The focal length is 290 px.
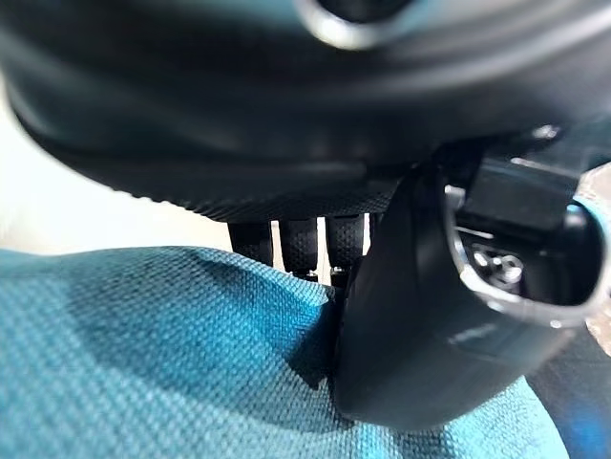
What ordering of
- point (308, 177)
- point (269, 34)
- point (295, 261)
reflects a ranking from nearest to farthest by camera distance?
point (269, 34) → point (308, 177) → point (295, 261)

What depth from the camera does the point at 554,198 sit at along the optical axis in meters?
0.050

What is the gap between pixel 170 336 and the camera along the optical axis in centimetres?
6.3

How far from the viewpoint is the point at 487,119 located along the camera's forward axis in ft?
0.161

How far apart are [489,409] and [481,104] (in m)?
0.090

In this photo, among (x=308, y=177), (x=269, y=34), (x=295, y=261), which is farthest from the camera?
(x=295, y=261)

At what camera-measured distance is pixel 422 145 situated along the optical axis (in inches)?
2.12

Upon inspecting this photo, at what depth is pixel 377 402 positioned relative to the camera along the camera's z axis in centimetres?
6.6

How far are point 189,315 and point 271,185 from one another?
36 mm

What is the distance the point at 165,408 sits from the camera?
0.055 meters

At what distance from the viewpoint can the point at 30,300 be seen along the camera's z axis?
0.055m

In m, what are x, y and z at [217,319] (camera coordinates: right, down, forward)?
(-0.025, 0.019, 0.070)

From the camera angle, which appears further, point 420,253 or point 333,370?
point 333,370

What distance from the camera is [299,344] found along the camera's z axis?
0.078 meters

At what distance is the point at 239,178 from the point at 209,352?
40mm

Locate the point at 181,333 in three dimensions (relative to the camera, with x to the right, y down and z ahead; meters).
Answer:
(-0.031, 0.020, 0.064)

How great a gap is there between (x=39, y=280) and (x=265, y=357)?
0.051m

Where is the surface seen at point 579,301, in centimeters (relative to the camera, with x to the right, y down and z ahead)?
(4.4, 1.0, 4.8)

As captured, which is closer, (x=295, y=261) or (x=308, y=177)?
(x=308, y=177)

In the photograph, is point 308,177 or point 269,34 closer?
point 269,34

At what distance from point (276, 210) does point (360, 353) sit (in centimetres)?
4.4

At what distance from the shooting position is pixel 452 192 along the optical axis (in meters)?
0.052
